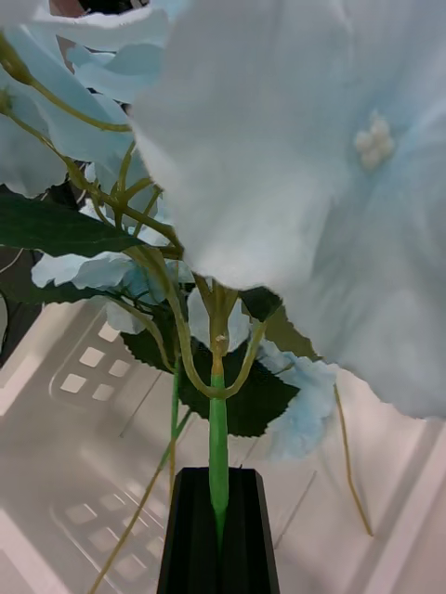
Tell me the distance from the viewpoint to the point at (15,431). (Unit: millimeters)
Roughly 264 mm from the viewpoint.

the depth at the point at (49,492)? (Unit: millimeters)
The point at (49,492) sits about 255 mm away.

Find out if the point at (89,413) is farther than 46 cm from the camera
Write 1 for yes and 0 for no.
0

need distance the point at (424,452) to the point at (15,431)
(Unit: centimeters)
The distance is about 29 cm.

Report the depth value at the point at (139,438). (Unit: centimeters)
About 32 cm.

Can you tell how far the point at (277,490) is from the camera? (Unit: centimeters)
Looks like 28 cm.

